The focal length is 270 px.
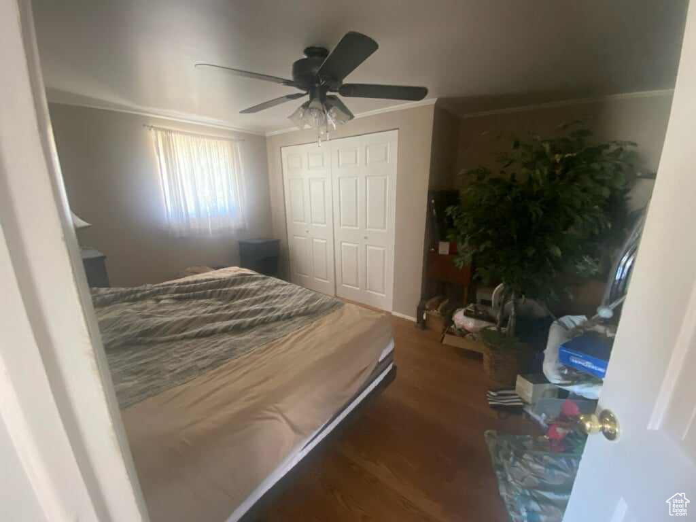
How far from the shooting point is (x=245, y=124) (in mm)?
3342

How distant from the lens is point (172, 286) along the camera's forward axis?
208 centimetres

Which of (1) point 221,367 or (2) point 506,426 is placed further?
(2) point 506,426

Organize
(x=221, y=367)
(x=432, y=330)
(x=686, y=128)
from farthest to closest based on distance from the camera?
(x=432, y=330), (x=221, y=367), (x=686, y=128)

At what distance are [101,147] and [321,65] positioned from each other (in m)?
2.53

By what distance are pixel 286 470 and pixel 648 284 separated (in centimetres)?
134

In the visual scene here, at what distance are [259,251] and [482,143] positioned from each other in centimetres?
292

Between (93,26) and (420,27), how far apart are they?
5.39 ft

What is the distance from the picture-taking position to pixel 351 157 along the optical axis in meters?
3.14

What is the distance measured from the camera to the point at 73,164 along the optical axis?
246 centimetres

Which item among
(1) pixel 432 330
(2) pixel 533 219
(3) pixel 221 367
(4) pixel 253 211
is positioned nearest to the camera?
(3) pixel 221 367

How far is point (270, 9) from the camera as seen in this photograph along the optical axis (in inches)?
49.9

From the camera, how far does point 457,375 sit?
2.14 metres

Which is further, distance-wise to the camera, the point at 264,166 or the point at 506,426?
the point at 264,166

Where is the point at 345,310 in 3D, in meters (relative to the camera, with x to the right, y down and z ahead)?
(-0.02, 0.33, 1.80)

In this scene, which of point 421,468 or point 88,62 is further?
point 88,62

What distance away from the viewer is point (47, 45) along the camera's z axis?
1496mm

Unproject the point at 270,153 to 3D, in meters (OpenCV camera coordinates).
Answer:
(-1.11, -1.52, 3.91)

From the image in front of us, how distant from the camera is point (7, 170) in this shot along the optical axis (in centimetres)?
26

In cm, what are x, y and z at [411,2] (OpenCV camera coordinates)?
(28, -115, 123)

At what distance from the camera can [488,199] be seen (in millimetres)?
1627

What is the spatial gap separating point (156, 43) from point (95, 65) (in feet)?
2.06

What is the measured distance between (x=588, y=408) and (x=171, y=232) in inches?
151
